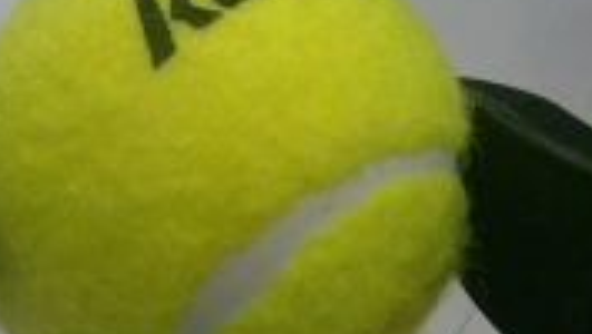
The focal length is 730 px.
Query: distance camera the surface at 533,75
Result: 31.6cm
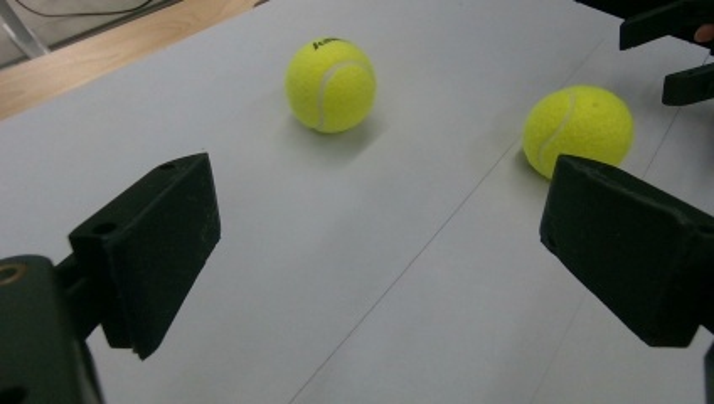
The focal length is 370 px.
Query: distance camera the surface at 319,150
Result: 27.5cm
